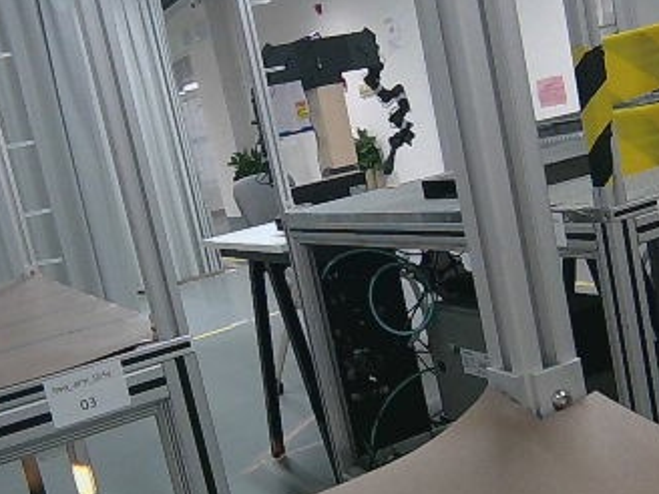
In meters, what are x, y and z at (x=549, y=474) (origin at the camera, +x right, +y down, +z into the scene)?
(0.090, 0.093, 0.378)

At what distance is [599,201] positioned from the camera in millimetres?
1277

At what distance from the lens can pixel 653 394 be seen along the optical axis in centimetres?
130.1

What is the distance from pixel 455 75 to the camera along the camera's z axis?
1.373 feet

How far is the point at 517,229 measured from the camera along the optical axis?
42.3 centimetres

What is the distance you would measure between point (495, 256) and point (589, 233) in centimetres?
92.3

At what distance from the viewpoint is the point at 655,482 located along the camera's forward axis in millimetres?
355

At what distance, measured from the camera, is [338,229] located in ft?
6.648

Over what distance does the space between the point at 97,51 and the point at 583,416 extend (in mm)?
709

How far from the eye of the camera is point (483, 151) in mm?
418

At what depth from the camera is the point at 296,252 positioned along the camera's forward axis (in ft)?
7.445

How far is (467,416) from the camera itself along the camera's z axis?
0.450 m

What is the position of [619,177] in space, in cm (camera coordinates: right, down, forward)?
(39.5, -9.4, 127.3)

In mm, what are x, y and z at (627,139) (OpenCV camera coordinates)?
(410, -147, 1288)
